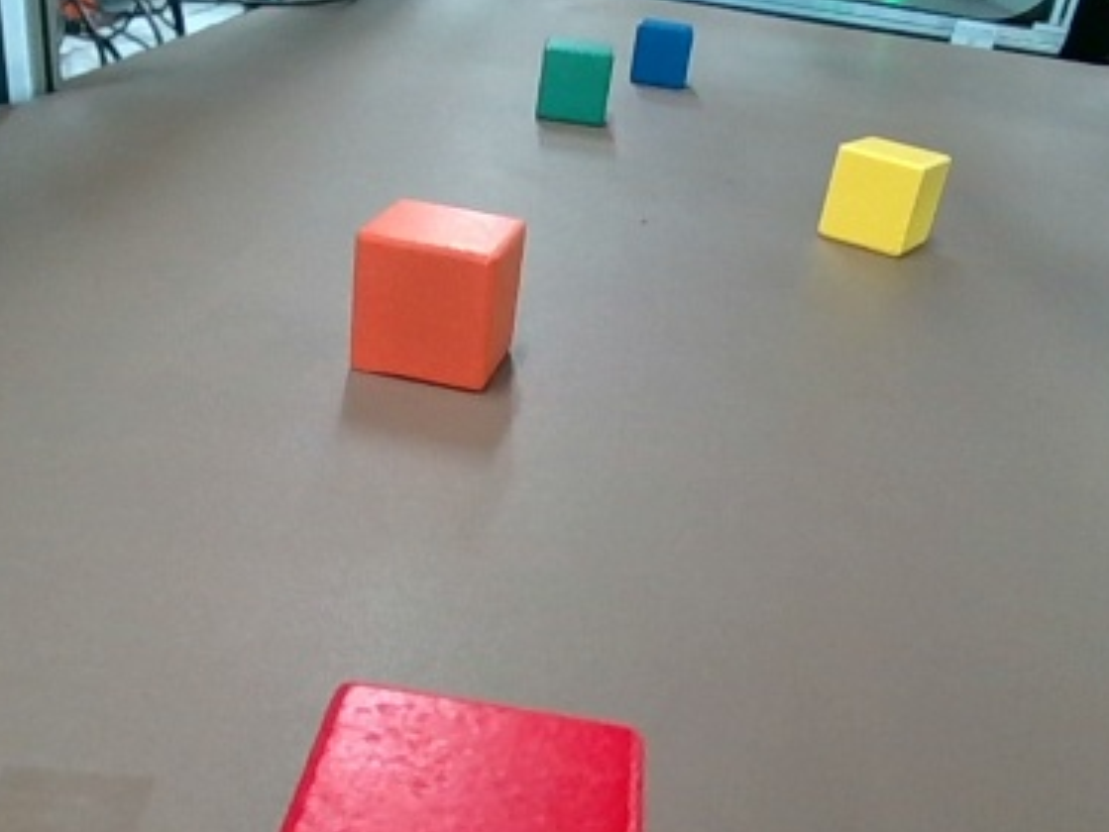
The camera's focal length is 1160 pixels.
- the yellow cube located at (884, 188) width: 5.7 centimeters.
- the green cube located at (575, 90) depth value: 81.7 centimeters.
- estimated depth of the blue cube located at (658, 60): 100.4 centimeters.
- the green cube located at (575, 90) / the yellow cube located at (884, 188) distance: 29.0 centimeters.
